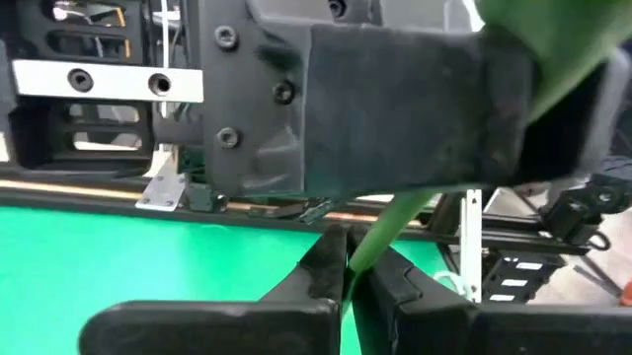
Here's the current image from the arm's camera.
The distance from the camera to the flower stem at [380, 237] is three inches.
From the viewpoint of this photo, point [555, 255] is twenty-two inches away.
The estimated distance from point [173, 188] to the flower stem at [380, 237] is eighteen inches.
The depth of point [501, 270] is twenty-two inches.
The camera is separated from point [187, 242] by seventeen inches.
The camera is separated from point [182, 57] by four inches.
